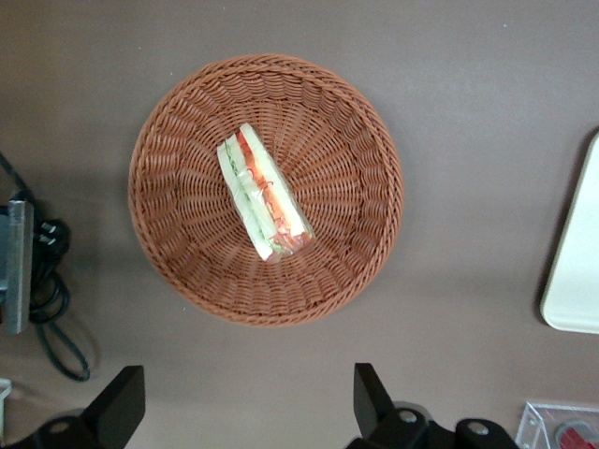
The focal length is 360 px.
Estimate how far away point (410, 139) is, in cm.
42.3
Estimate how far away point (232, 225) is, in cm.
43.4
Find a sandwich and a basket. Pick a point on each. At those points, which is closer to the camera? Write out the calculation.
Sandwich: at (262, 193), depth ≈ 34.1 cm
Basket: at (346, 141), depth ≈ 41.2 cm
Depths: 34.1 < 41.2
Closer to the camera: sandwich
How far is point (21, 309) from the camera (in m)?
0.393
